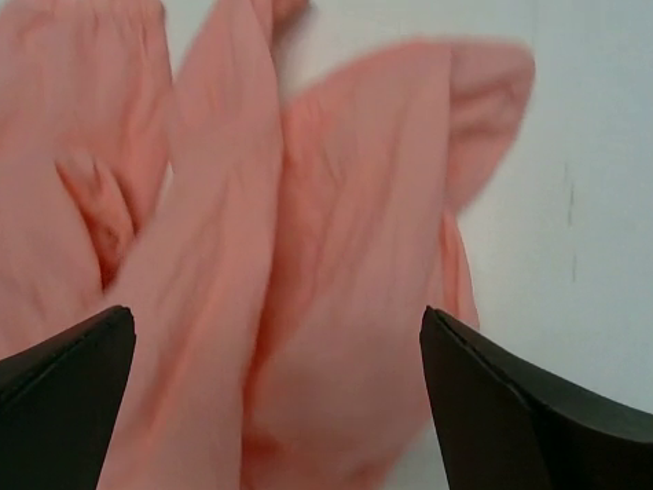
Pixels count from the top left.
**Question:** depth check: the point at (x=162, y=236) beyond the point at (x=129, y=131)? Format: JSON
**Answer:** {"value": false}

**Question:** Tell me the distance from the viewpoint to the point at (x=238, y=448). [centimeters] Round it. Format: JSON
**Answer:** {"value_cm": 26}

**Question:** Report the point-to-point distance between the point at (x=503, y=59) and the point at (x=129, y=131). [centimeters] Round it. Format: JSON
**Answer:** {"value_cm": 23}

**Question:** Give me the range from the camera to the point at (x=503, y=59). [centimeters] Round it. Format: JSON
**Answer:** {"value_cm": 32}

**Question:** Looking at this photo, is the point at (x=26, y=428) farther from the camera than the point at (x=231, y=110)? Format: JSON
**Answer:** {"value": false}

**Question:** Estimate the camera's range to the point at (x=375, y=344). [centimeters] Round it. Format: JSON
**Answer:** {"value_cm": 29}

